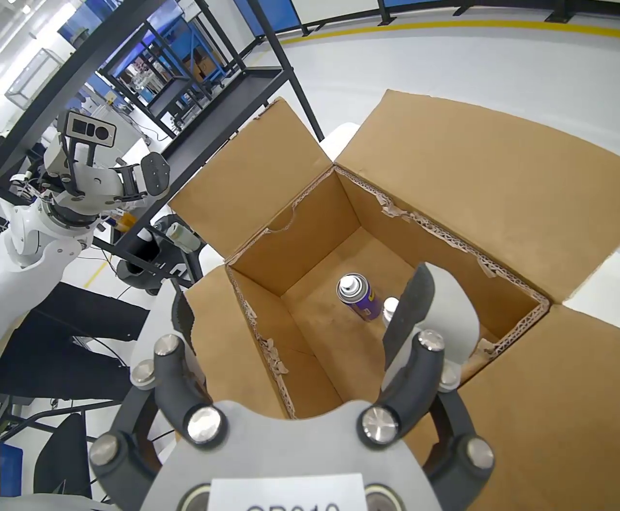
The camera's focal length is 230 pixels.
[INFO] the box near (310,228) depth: 41.5 centimeters
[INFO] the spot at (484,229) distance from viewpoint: 20.4 centimeters
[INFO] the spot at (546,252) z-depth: 17.1 centimeters
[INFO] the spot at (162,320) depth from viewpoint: 9.0 centimeters
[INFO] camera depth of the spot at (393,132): 30.2 centimeters
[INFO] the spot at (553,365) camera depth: 14.5 centimeters
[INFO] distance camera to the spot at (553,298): 16.2 centimeters
